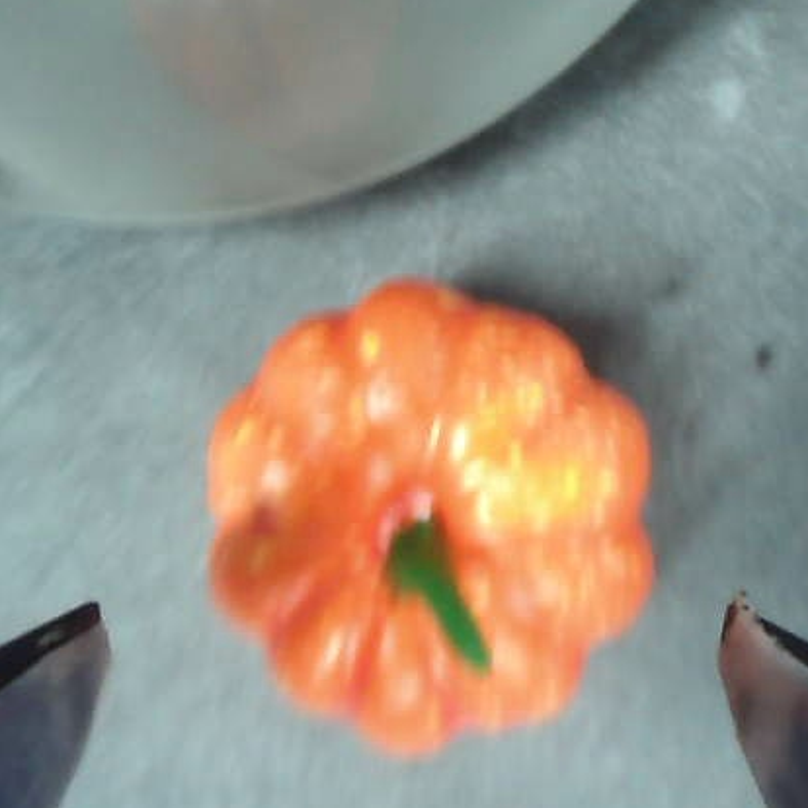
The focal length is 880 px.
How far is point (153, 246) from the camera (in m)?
0.201
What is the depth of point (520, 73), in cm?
15.5
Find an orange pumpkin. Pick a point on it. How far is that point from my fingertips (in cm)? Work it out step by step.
Where the fingertips would meet: pixel (416, 627), depth ~ 13.4 cm
Orange pumpkin: pixel (430, 481), depth ~ 14.4 cm
Ahead = object depth - fingertip depth = 14.4 - 13.4 = 1.0 cm
Right of the fingertips ~ 0.2 cm
Down from the fingertips ~ -2.2 cm
Straight-line distance = sqrt(ahead**2 + right**2 + down**2) = sqrt(1.0**2 + 0.2**2 + (-2.2)**2) = 2.4 cm
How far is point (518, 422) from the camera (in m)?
0.144
